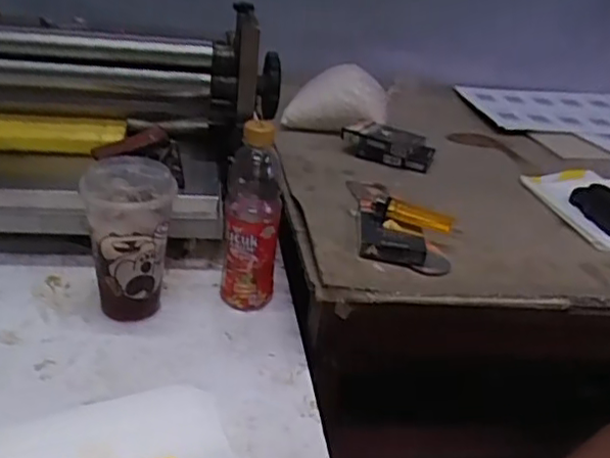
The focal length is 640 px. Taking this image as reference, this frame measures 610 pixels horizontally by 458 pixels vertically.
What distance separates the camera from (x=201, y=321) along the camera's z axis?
650 millimetres

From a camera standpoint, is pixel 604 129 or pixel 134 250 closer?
pixel 134 250

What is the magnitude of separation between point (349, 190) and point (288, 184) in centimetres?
7.8

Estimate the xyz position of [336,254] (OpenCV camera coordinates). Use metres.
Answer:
(0.030, 0.024, 0.613)

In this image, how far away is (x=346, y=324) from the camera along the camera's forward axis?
1.913ft

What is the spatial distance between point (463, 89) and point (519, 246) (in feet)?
2.266

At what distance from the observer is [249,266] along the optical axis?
65.5 centimetres

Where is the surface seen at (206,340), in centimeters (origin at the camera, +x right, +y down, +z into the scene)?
(-9.7, 11.1, 63.0)

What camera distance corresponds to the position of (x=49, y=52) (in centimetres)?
68.5

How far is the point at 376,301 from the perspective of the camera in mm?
572

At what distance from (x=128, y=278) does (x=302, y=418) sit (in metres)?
0.209

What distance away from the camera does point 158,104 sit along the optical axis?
774mm

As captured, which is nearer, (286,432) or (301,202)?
(286,432)

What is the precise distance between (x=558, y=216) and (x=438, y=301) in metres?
0.319

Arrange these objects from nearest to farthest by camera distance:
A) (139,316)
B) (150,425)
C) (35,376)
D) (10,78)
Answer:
1. (150,425)
2. (35,376)
3. (139,316)
4. (10,78)

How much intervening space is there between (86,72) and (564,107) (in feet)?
2.878

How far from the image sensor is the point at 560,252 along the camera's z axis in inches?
28.21

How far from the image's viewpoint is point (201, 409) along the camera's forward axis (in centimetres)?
51.4

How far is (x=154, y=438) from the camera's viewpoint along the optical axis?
475 millimetres

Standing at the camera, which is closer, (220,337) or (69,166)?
(220,337)

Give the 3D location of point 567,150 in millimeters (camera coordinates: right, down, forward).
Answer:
(410, -122, 1028)

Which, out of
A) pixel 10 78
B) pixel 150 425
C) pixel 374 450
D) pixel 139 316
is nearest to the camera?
pixel 150 425

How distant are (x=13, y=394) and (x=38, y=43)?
370mm
